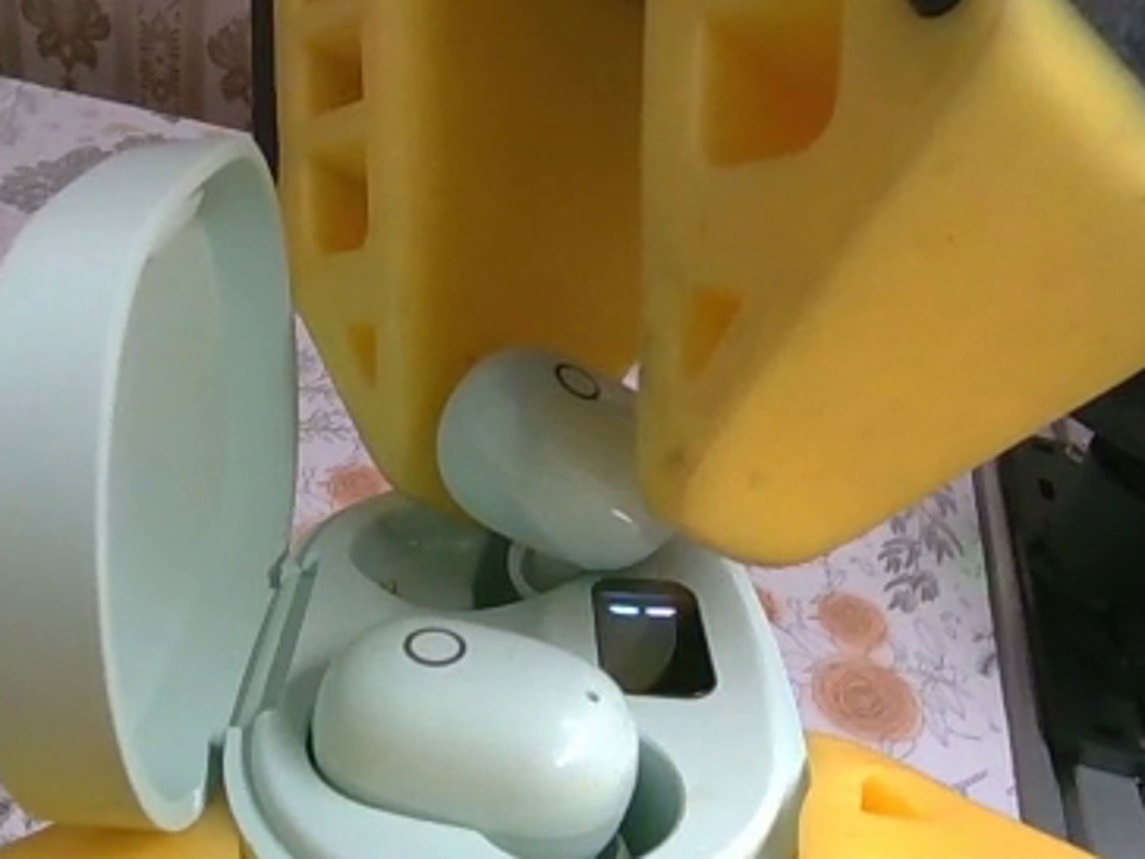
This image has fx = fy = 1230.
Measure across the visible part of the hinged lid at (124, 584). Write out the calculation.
Physical size ~ 3.9 cm
Edge pixels: (124, 155), (124, 825)
Size in the image = 825 - 155 = 670 px
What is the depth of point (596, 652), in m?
0.087
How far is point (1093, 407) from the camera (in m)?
0.463
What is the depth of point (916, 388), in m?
0.074
